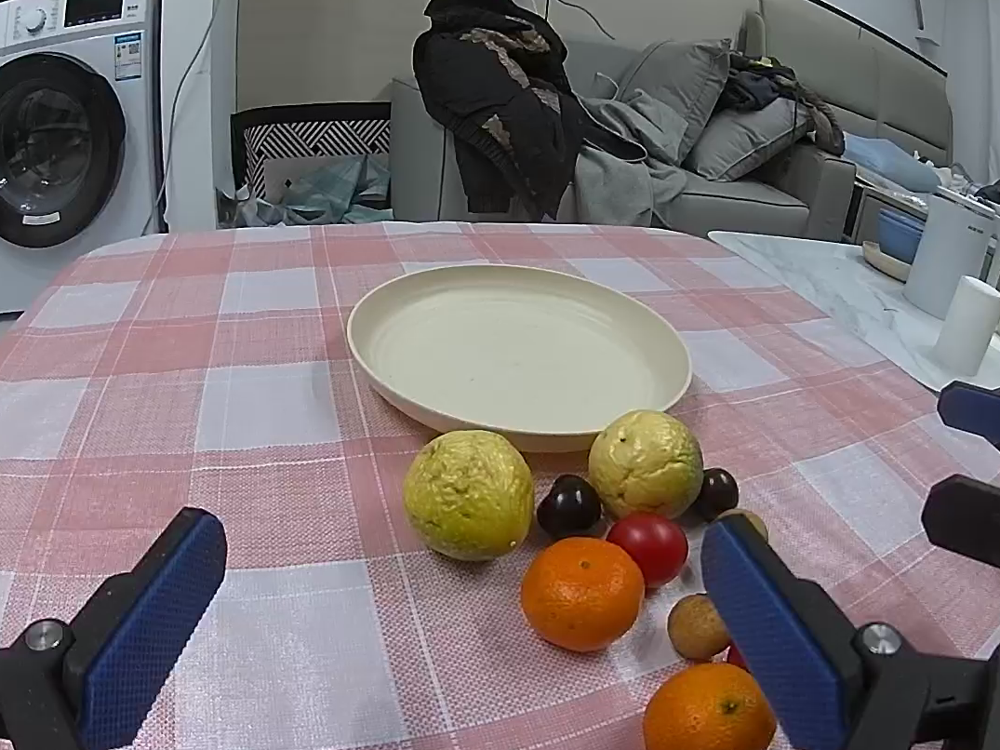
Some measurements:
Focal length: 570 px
Looking from the camera, where would a wedge on the yellow-green fruit at (470, 488) stop it from drifting sideways into the cherry tomato at (656, 543), left or right?
A: left
B: right
=> B
If the camera turned toward the cherry tomato at (656, 543) and badly overshot, from which edge of the view would the cherry tomato at (656, 543) leave, right or left?
A: left
B: right
=> A
Trimming one side off the image so that the washing machine at (51, 77) stays in, which side goes, the right or left?
A: right
B: left
=> A
